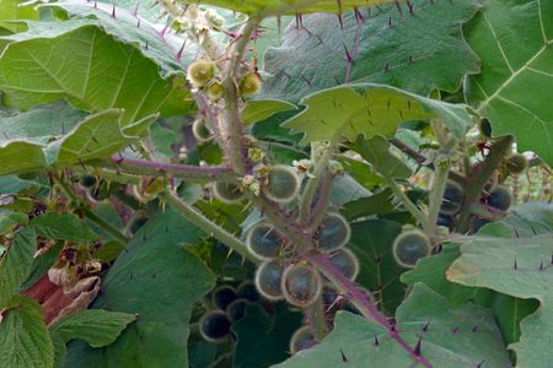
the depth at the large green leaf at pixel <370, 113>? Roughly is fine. The picture puts the large green leaf at pixel <370, 113> at a depth of 43 inches.
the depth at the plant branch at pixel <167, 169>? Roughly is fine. The picture puts the plant branch at pixel <167, 169> at a depth of 44 inches.
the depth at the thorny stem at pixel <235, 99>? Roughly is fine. The picture puts the thorny stem at pixel <235, 99> at a depth of 42 inches.
